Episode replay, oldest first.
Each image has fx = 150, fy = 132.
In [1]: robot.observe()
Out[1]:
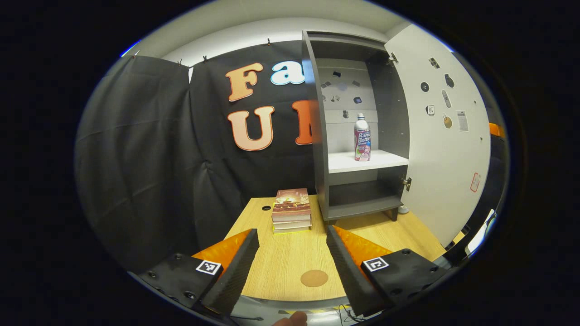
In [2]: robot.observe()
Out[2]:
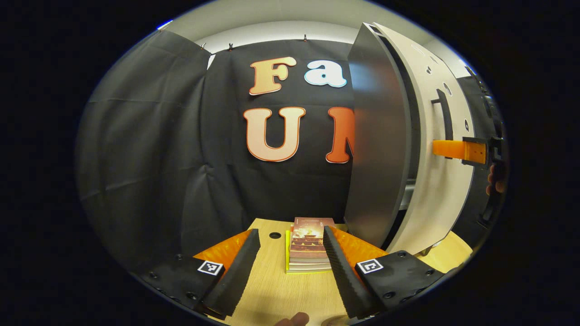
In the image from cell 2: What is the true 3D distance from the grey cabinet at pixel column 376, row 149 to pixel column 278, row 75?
680 millimeters.

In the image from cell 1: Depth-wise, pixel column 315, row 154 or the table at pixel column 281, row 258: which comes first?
The table at pixel column 281, row 258.

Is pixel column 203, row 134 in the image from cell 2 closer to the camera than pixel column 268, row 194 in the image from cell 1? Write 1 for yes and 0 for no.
1

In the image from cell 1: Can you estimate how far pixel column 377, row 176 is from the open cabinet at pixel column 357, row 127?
405 millimeters.

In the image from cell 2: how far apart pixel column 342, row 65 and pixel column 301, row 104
405 millimeters.

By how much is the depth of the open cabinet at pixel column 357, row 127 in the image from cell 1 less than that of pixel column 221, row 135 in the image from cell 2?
257 millimeters.

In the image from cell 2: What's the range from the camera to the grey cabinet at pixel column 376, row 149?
339 millimeters.

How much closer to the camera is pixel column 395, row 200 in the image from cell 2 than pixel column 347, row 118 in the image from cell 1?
440 millimeters.

